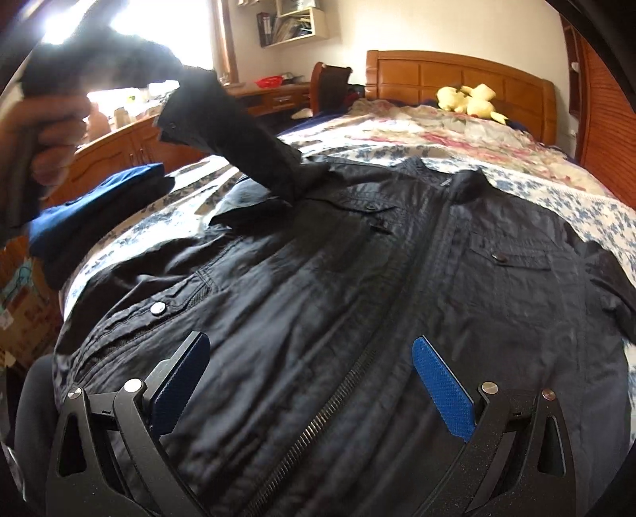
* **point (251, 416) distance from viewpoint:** 0.10 meters.
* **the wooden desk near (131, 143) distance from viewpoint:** 0.77 meters.
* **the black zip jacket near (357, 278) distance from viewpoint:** 0.21 meters.
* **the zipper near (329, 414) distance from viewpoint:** 0.11 meters.
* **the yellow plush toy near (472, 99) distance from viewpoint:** 1.00 meters.
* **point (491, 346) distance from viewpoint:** 0.13 meters.
